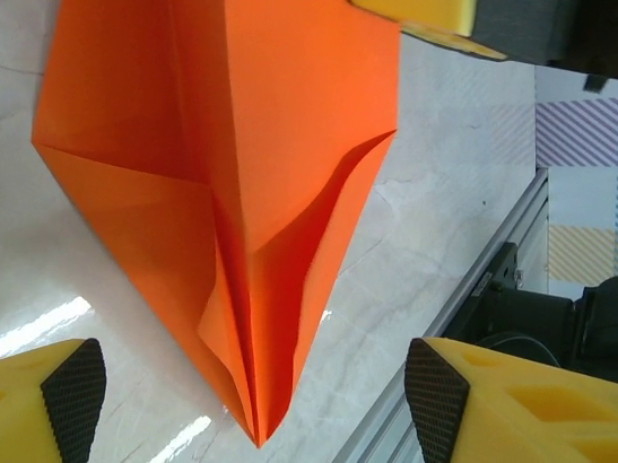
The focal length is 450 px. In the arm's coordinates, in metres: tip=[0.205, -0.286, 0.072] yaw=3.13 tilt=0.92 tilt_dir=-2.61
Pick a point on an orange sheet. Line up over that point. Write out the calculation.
Orange sheet: at (240, 70)
Going straight down, the gripper lands at: (111, 311)
Offset right in the picture ~ 0.014 m
Offset up in the picture ~ 0.066 m
Picture right, in the arm's axes = (cos(yaw), sin(yaw)) = (cos(3.13), sin(3.13)) = (-1.000, 0.012)
Picture up, in the arm's axes = (-sin(yaw), cos(yaw)) = (-0.012, -1.000)
Move = offset right * picture right + offset up * picture up = 0.014 * (-1.000, 0.012) + 0.066 * (-0.012, -1.000) = (-0.015, -0.066) m
Target = tip + move = (0.205, -0.286) + (-0.015, -0.066) = (0.190, -0.352) m
Distance to move = sqrt((-0.015)**2 + (-0.066)**2) = 0.068 m
Lined up to begin with (within 0.02 m)? 0.068 >= 0.02, so no
